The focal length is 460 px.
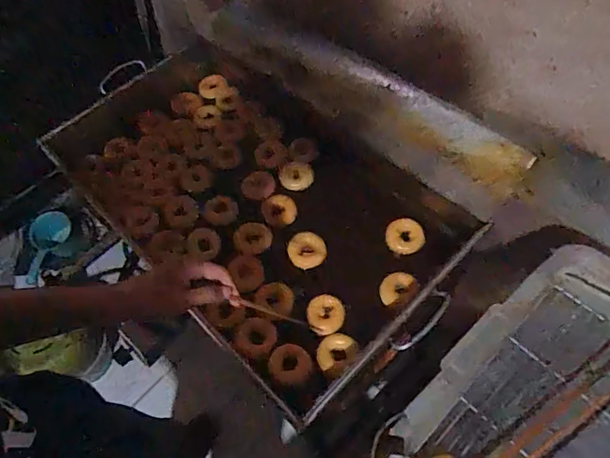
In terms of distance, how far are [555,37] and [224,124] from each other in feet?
2.270

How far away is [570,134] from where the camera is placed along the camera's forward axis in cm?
71.6

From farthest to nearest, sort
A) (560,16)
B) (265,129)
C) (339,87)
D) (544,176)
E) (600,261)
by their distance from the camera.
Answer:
(265,129) > (339,87) > (544,176) > (600,261) > (560,16)

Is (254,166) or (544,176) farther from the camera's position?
(254,166)

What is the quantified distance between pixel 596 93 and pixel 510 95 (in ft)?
0.437

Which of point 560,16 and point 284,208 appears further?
point 284,208

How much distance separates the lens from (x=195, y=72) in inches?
43.50

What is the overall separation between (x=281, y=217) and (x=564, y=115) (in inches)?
21.28

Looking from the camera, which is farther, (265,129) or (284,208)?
(265,129)

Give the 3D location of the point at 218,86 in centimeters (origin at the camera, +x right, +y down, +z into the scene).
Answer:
(-20.6, -34.2, 109.3)

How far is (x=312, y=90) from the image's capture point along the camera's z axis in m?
0.990

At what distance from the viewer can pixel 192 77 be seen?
1129 millimetres

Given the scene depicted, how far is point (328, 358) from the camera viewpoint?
799 mm

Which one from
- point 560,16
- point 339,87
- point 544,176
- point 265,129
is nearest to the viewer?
point 560,16

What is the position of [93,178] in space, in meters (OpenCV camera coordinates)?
(-0.464, -0.110, 1.002)

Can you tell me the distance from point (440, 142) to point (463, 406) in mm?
468

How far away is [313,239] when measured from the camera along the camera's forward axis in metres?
0.917

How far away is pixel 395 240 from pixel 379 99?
0.287m

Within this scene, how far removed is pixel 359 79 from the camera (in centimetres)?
93.0

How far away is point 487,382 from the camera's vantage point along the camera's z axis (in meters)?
0.750

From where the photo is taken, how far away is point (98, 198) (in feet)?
3.213

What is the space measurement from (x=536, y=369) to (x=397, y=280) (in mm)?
265

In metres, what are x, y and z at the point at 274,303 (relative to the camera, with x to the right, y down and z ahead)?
(-0.057, 0.137, 0.841)
